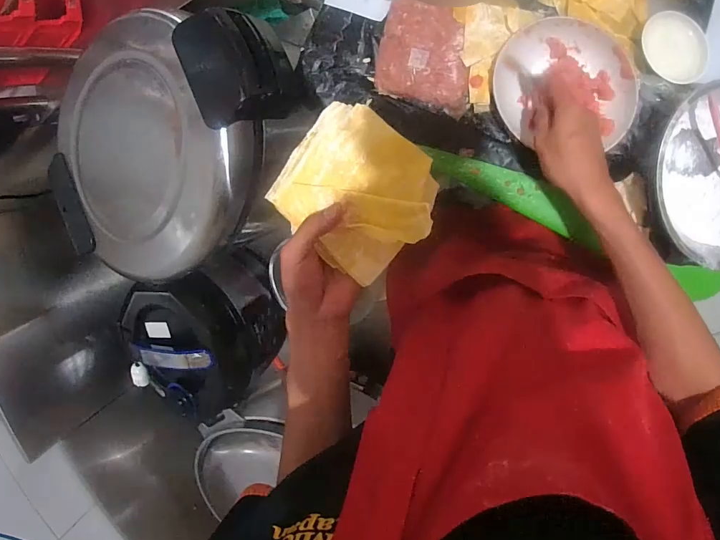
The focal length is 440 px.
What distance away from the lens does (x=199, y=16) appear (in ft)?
1.36

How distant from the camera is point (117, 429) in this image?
2.688 ft

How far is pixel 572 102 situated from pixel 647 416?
0.29 meters

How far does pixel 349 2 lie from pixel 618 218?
1.418 feet

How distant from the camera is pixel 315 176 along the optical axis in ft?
1.28

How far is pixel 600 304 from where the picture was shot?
0.39 metres

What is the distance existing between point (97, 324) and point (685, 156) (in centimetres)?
105.9

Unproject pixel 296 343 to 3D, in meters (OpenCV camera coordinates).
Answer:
(-0.060, 0.068, 0.405)

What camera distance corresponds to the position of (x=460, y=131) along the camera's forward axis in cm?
51.8

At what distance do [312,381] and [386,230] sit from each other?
161mm

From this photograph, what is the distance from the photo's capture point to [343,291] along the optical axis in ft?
1.30

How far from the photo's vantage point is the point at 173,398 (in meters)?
0.81

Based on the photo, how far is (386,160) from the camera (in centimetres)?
35.1

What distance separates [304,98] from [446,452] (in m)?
0.46

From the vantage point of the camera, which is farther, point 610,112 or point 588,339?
point 610,112

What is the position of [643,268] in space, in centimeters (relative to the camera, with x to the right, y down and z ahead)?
(24.5, 0.0, 32.7)

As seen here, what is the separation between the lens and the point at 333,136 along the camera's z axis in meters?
0.37

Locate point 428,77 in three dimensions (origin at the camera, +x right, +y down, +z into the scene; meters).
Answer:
(0.080, -0.238, 0.503)

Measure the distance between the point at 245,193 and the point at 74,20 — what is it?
0.56 meters
